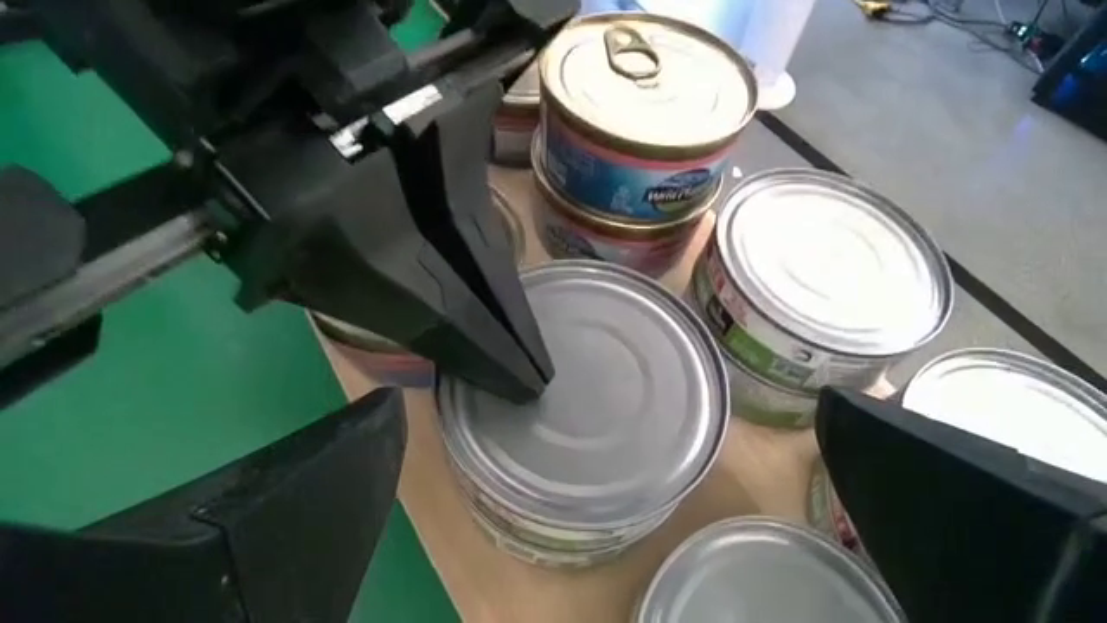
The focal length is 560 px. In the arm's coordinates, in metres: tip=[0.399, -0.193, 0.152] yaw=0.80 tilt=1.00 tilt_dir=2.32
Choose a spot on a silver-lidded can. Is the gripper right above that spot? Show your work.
Silver-lidded can: at (588, 407)
Where the gripper would land: (586, 487)
Gap right in the image ≈ 0.000 m
Gap up in the image ≈ 0.023 m
Image right, in the arm's axes = (cos(yaw), sin(yaw)) = (cos(0.80), sin(0.80)) = (0.697, 0.717)
Image up, in the arm's axes = (-sin(yaw), cos(yaw)) = (-0.717, 0.697)
Move = gap right · image right + gap up · image up = 0.000 · (0.697, 0.717) + 0.023 · (-0.717, 0.697) = (-0.016, 0.016) m
Target = tip + move = (0.399, -0.193) + (-0.016, 0.016) = (0.383, -0.177) m
Length of the move = √((-0.016)² + 0.016²) = 0.023 m
Lined up (within 0.02 m)? 0.023 ≥ 0.02, so no
